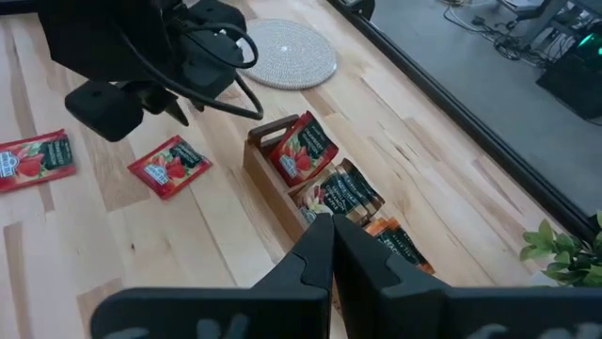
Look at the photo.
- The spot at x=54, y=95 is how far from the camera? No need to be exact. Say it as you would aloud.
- Forty centimetres.
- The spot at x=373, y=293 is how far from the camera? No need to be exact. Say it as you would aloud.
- Six centimetres.
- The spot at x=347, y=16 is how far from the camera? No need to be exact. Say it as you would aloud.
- Sixty-six centimetres.
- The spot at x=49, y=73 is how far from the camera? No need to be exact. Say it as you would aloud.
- Forty-two centimetres.
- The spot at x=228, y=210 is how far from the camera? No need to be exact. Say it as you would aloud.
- Thirty-six centimetres.
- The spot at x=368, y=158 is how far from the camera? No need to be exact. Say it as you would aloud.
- Forty-five centimetres.
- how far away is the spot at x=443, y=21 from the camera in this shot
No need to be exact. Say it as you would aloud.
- Two hundred sixty-eight centimetres.
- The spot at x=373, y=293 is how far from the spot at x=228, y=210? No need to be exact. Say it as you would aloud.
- Thirty-one centimetres.
